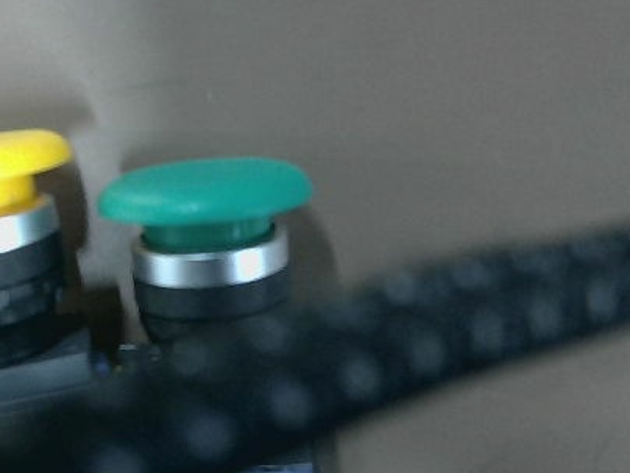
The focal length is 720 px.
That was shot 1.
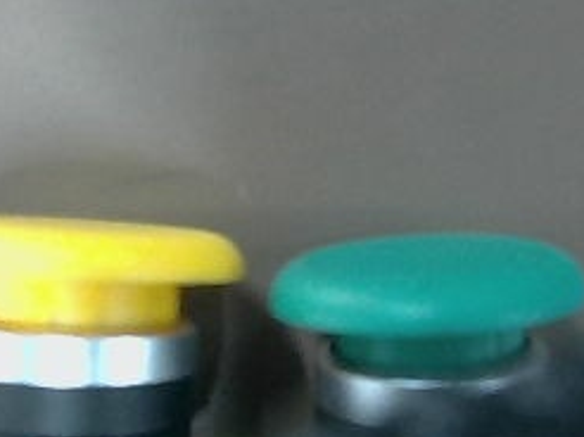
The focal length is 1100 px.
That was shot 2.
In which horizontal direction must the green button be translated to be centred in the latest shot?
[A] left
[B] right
A
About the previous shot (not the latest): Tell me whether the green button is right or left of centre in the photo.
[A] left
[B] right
A
